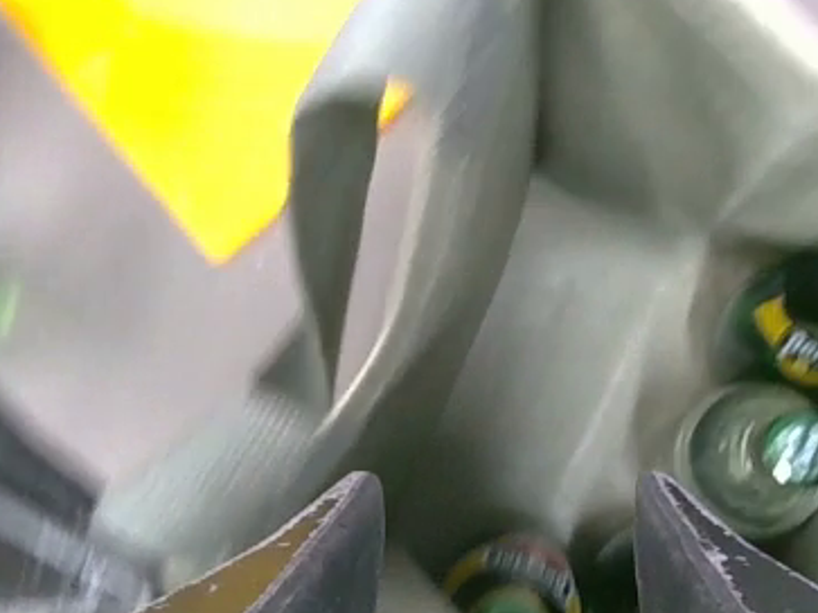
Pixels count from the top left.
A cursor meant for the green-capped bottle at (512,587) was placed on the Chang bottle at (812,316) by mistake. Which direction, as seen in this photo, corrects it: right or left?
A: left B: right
A
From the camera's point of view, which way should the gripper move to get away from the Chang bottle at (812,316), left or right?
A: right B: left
B
